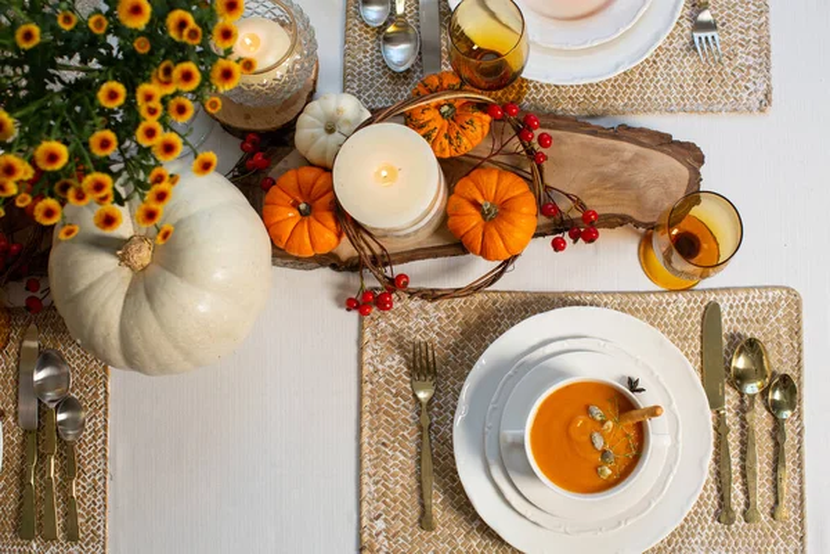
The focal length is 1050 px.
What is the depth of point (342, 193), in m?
1.049
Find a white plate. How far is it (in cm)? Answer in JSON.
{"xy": [524, 474], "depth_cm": 107.3}
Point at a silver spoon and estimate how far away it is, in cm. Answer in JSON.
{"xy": [50, 396], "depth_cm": 116.1}
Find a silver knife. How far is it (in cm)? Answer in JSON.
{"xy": [717, 396], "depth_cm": 113.5}
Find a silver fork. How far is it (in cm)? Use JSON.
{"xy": [425, 395], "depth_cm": 114.7}
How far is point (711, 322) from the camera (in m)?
1.151
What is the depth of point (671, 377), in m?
1.118
